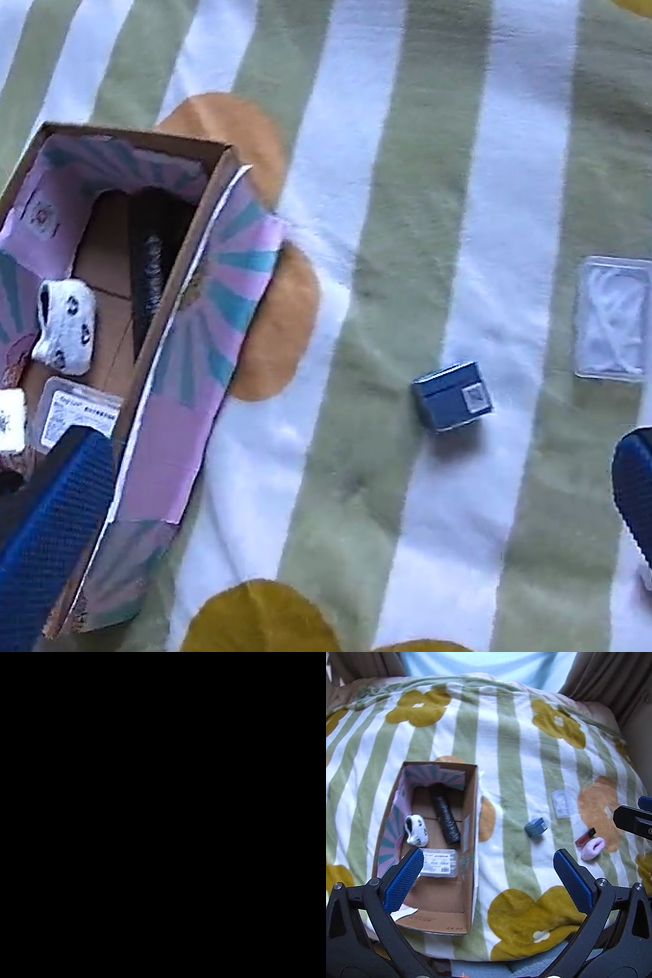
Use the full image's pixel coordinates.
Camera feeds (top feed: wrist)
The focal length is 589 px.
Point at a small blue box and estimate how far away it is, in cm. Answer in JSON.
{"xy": [452, 396], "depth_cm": 34.2}
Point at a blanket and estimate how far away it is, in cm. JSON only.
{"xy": [456, 92], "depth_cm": 43.4}
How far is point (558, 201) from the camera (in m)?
0.397
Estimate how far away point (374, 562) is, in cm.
33.2
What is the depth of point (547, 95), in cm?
41.4
